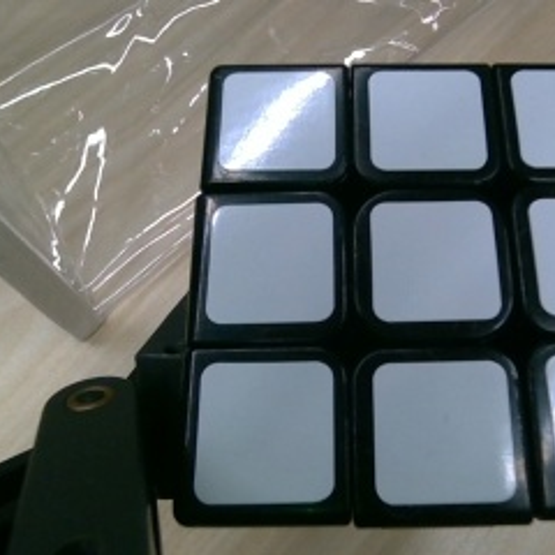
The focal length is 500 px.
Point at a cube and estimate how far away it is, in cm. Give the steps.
Location: (438, 412)
Endpoints: (441, 352), (441, 523)
Size in pixels = 523 - 352 = 171 px
Real size ~ 2.0 cm
Depth = focal length * real size / size in pixels = 500 * 2.0 / 171 = 5.8 cm
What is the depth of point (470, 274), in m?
0.066
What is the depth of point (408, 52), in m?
0.215
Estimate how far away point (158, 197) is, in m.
0.187
